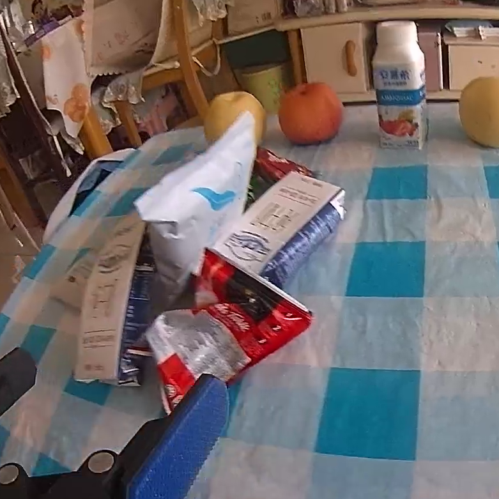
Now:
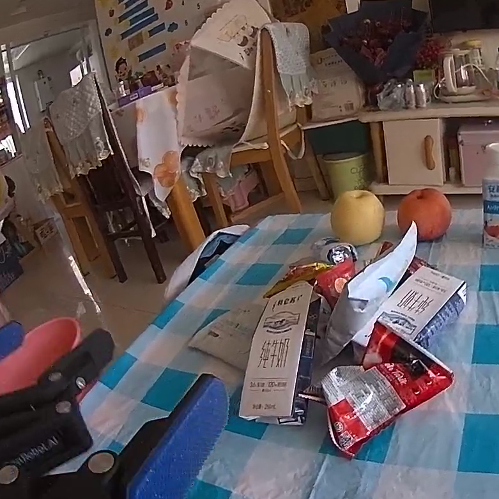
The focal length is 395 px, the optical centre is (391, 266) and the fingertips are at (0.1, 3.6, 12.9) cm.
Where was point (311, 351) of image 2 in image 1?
[147, 291]
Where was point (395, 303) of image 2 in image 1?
[249, 221]
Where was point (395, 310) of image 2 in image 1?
[248, 231]
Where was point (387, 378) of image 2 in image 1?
[224, 323]
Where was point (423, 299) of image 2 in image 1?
[285, 213]
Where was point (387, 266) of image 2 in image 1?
[206, 173]
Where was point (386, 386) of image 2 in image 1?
[225, 333]
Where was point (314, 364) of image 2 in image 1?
[153, 308]
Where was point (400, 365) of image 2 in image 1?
[235, 305]
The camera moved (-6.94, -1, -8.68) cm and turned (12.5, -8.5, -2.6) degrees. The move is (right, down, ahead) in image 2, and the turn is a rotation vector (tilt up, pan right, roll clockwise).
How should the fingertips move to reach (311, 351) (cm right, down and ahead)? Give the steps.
In image 1: (147, 291)
Lens distortion: too large to triangulate
Depth by eye ≈ 33.9 cm
Right of the camera ≈ -7.1 cm
Down from the camera ≈ 7.5 cm
From the fingertips = (right, down, depth) − fingertips = (-7.1, 7.5, 33.9) − (0.1, 3.6, 12.9) = (-7.2, 3.9, 21.0) cm
Between the fingers? no
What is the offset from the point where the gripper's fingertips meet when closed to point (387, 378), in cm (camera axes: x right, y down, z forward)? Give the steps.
In image 1: (224, 323)
Lens distortion: too large to triangulate
Depth by eye ≈ 31.5 cm
Right of the camera ≈ -0.3 cm
Down from the camera ≈ 9.2 cm
From the fingertips = (right, down, depth) − fingertips = (-0.3, 9.2, 31.5) − (0.1, 3.6, 12.9) = (-0.4, 5.6, 18.6) cm
Between the fingers? no
